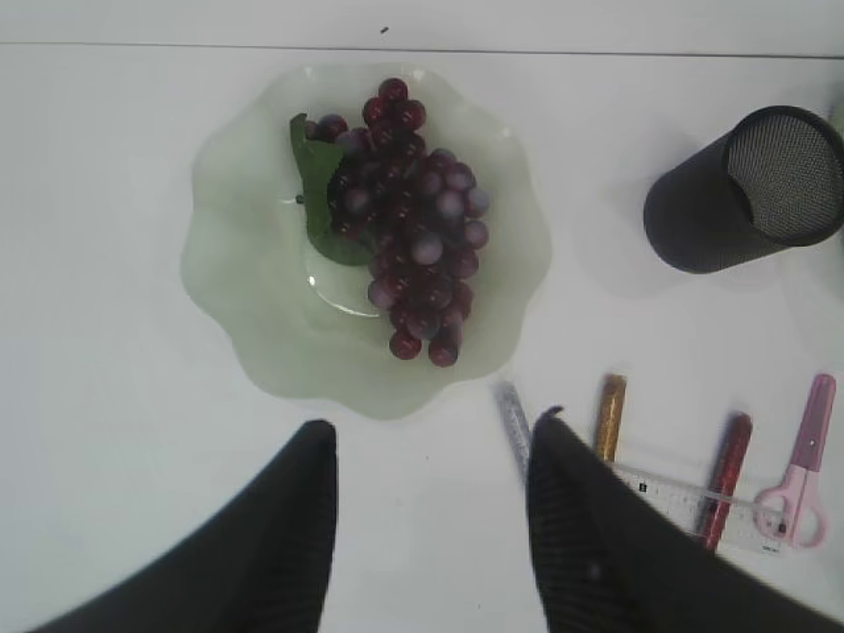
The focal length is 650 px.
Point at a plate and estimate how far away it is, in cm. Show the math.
Pixel: (309, 339)
Edge pixels: (192, 217), (550, 260)
Apparent size = sqrt((550 - 192)^2 + (260 - 217)^2) = 361 px
True size: about 21.3 cm
Distance = focal length * true size / apparent size = 650 * 21.3 / 361 = 38.4 cm
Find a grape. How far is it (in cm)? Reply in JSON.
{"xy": [426, 249], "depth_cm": 35.5}
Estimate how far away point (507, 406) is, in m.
0.429
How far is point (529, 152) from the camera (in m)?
0.462
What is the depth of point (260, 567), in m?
0.073
